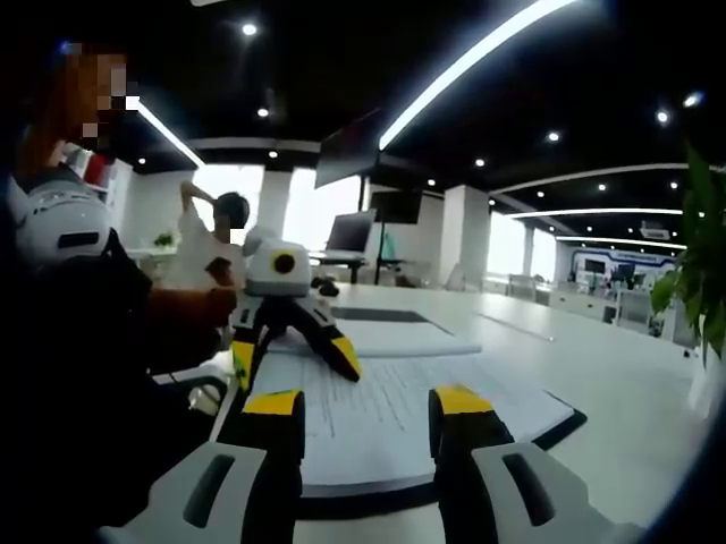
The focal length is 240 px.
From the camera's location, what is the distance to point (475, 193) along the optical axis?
4.50 meters

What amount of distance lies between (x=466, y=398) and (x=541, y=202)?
20.442ft

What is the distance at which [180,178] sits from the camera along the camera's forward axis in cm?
375.6

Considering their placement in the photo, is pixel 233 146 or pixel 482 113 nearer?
pixel 482 113

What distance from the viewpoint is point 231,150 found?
3.83m

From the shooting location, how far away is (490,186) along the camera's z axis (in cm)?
442.8

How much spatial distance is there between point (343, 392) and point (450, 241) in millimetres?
4956

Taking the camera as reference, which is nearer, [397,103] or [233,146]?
[397,103]

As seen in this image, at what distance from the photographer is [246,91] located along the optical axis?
7.135ft

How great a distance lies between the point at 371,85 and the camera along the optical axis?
221.0 centimetres

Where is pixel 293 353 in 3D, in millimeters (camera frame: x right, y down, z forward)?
(-89, 90, 274)

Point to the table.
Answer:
[635,375]

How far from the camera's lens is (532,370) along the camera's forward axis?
269 millimetres

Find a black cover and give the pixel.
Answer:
[546,436]

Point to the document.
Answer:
[385,413]

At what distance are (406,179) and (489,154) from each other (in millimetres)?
1956

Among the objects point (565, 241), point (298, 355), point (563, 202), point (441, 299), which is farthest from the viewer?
point (565, 241)

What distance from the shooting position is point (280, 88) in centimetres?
225.3

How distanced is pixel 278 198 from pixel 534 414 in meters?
5.06

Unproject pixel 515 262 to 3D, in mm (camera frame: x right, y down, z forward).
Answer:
(3861, -441, 5366)
